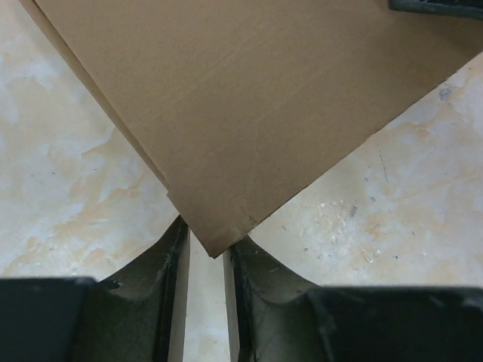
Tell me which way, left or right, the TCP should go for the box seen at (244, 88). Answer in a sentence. That's right.
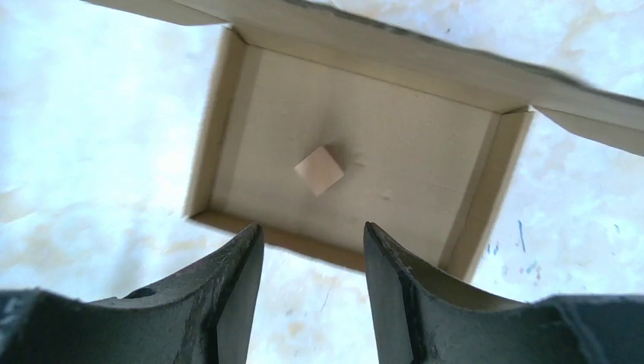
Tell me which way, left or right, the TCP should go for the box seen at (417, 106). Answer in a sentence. That's right.
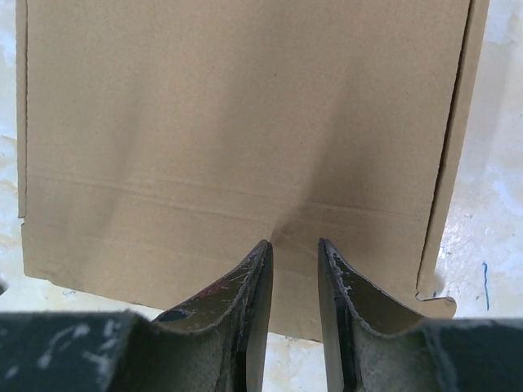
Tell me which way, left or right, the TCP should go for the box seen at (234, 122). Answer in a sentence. That's left.
